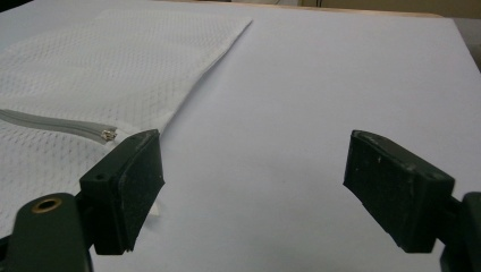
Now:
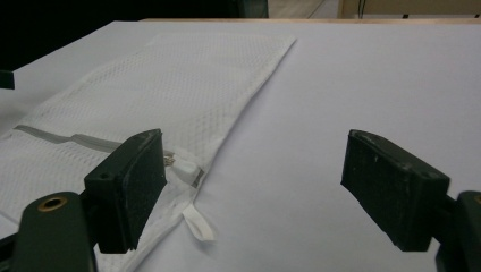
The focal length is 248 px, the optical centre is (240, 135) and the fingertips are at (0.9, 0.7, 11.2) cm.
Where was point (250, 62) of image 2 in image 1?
[204, 41]
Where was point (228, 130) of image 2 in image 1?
[178, 105]
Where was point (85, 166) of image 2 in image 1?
[11, 143]
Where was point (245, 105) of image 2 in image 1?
[197, 81]
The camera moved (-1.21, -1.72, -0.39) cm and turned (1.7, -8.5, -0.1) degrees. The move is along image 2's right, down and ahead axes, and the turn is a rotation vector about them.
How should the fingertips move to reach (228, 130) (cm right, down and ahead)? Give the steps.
Same point in image 1: (178, 105)
Lens distortion: small
Corrected for the turn = (178, 105) rotated by (-1.7, 8.5, 0.1) degrees = (216, 113)
Parallax in y = 113 - 130 = -17 px
Pixels from centre = 113 - 135 = -22 px
Depth = (focal length × move down - pixels from centre × move ahead) / parallax = (248 × (-1.72) - (-22) × (-0.39)) / (-17) = (-426.56 - 8.58) / (-17) = -435.14 / (-17) = 25.6 cm
Right of the camera = (x - centre x) × depth / focal length = (228 - 240) × 25.6 / 248 = -1.2 cm
Down from the camera = (y - centre y) × depth / focal length = (130 - 135) × 25.6 / 248 = -0.5 cm
From the fingertips = (right, down, depth) - fingertips = (-1.2, -0.5, 25.6) - (0.9, 0.7, 11.2) = (-2.1, -1.2, 14.4) cm
Between the fingers? no
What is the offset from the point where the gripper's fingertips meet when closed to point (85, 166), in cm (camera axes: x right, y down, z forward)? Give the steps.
Same point in image 1: (11, 143)
Lens distortion: small
Corrected for the turn = (11, 143) rotated by (-1.7, 8.5, 0.1) degrees = (71, 149)
Parallax in y = 149 - 166 = -17 px
Pixels from centre = 149 - 135 = 14 px
Depth = (focal length × move down - pixels from centre × move ahead) / parallax = (248 × (-1.72) - 14 × (-0.39)) / (-17) = (-426.56 - (-5.46)) / (-17) = -421.1 / (-17) = 24.8 cm
Right of the camera = (x - centre x) × depth / focal length = (85 - 240) × 24.8 / 248 = -15.5 cm
Down from the camera = (y - centre y) × depth / focal length = (166 - 135) × 24.8 / 248 = 3.1 cm
From the fingertips = (right, down, depth) - fingertips = (-15.5, 3.1, 24.8) - (0.9, 0.7, 11.2) = (-16.4, 2.4, 13.6) cm
Between the fingers? no
